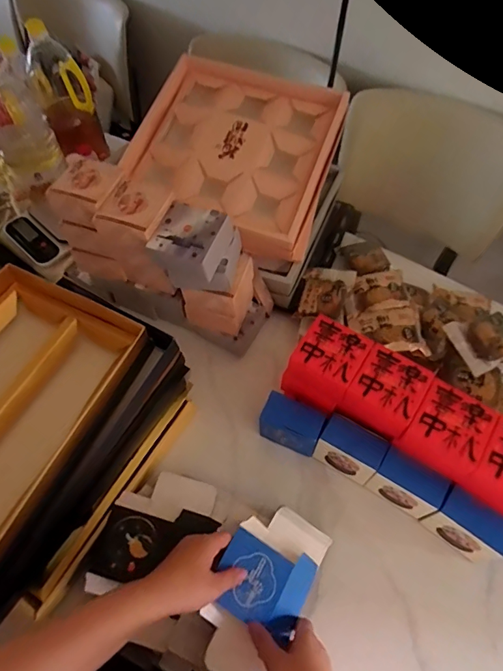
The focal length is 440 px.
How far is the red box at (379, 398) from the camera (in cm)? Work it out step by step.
Edges: (406, 357), (366, 428)
True size ≈ 10.9 cm
Apparent size = √((406 - 366)² + (428 - 357)²) = 81 px
Depth = focal length · true size / apparent size = 440 · 10.9 / 81 = 59.2 cm
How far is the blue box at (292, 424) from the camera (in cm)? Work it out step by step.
Edges: (261, 410), (319, 437)
True size ≈ 9.5 cm
Apparent size = √((319 - 261)² + (437 - 410)²) = 64 px
Depth = focal length · true size / apparent size = 440 · 9.5 / 64 = 65.3 cm
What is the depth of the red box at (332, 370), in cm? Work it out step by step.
Edges: (346, 327), (302, 402)
True size ≈ 12.3 cm
Apparent size = √((346 - 302)² + (402 - 327)²) = 87 px
Depth = focal length · true size / apparent size = 440 · 12.3 / 87 = 62.2 cm
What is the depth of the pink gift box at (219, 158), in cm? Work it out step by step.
Edges: (123, 153), (315, 212)
True size ≈ 36.3 cm
Apparent size = √((315 - 123)² + (212 - 153)²) = 201 px
Depth = focal length · true size / apparent size = 440 · 36.3 / 201 = 79.5 cm
